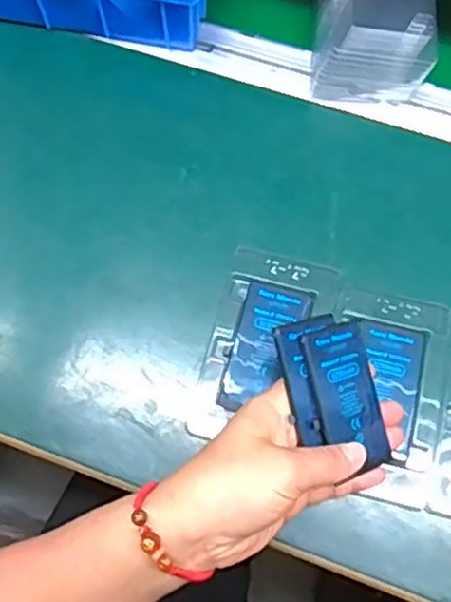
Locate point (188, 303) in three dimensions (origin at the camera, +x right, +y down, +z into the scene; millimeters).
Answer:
(-25, 2, 452)

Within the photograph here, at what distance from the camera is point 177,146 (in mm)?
490

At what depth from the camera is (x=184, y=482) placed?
0.347 m

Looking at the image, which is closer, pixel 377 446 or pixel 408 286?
pixel 377 446

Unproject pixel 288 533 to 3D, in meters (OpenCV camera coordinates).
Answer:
(0.037, 0.139, 0.412)

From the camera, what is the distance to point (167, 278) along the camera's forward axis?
1.509 feet

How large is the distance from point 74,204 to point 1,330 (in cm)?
10.2

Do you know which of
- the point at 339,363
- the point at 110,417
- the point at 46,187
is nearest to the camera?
the point at 339,363

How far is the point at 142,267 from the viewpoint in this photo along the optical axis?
46.4 centimetres

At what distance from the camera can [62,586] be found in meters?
0.357

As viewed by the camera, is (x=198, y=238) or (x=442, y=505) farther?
(x=198, y=238)

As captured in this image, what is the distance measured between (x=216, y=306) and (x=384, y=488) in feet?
0.504

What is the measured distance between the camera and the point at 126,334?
451mm

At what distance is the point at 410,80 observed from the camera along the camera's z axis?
19.04 inches

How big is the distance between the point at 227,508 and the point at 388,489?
0.416 feet

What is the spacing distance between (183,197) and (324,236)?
10.2 cm

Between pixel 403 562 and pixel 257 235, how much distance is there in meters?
0.222

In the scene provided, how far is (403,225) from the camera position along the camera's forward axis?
467 millimetres

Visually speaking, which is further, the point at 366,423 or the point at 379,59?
the point at 379,59

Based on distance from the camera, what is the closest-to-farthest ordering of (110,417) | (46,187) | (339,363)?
(339,363)
(110,417)
(46,187)

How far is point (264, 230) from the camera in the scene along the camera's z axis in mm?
464

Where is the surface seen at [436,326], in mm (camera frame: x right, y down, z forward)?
(136, 16, 440)
